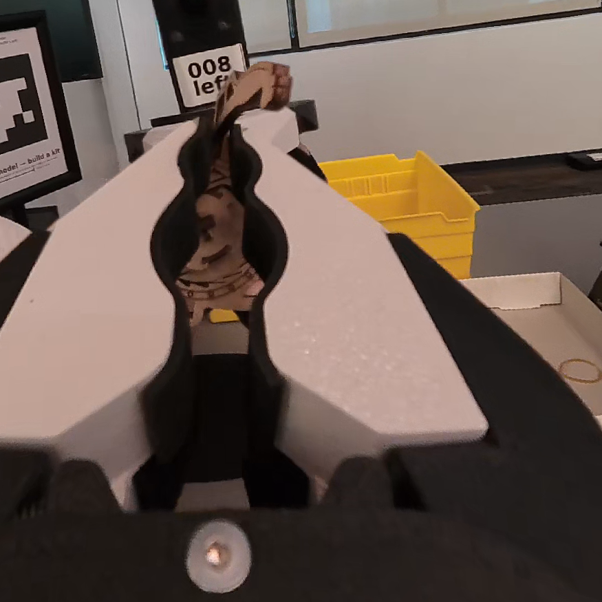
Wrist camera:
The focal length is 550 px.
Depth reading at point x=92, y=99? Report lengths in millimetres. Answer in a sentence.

That's 2475mm.

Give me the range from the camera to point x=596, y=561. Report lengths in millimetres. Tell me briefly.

65mm or so.

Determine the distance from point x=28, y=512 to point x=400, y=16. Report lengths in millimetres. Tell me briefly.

Looks like 3093mm.

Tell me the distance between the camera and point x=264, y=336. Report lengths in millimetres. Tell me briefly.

79mm from the camera.

